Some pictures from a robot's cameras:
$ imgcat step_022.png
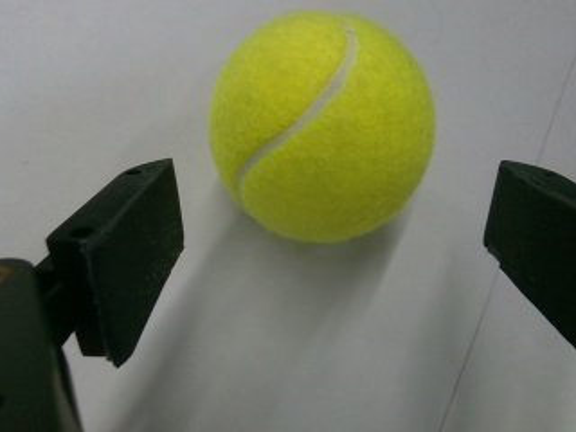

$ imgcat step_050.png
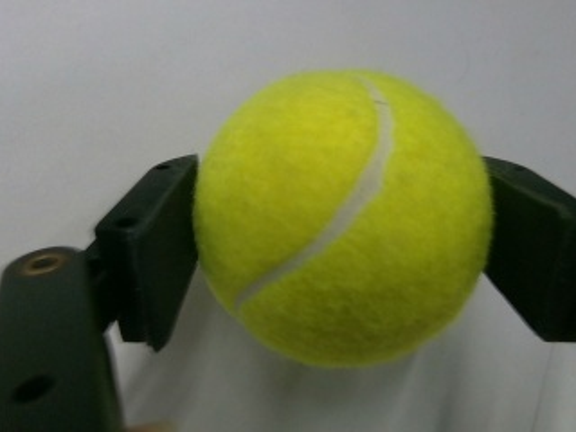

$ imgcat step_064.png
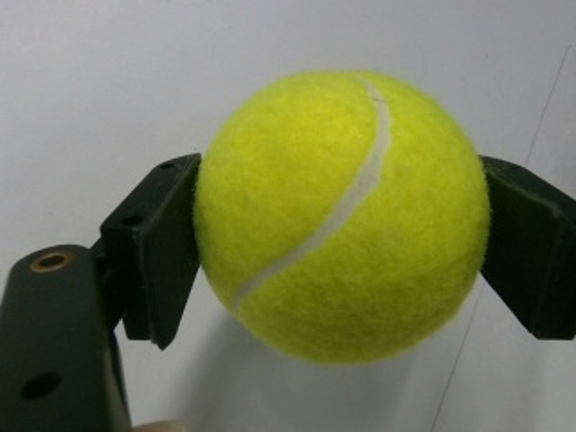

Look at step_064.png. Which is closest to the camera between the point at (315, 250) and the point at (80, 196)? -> the point at (315, 250)
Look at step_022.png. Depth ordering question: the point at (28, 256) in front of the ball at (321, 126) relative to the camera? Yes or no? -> no
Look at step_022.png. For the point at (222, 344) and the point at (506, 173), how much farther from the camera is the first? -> 31 mm
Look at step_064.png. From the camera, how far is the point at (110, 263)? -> 77 mm
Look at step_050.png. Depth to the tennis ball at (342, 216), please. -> 67 mm
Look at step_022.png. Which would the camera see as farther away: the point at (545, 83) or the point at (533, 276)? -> the point at (545, 83)
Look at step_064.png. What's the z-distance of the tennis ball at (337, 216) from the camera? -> 71 mm
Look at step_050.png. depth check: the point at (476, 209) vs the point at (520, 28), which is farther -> the point at (520, 28)
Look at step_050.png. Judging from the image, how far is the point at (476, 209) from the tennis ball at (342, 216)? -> 29 mm
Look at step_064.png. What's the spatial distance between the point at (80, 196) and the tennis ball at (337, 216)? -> 129 mm
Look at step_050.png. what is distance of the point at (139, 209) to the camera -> 80 mm
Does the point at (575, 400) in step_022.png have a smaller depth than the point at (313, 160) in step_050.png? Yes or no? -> no
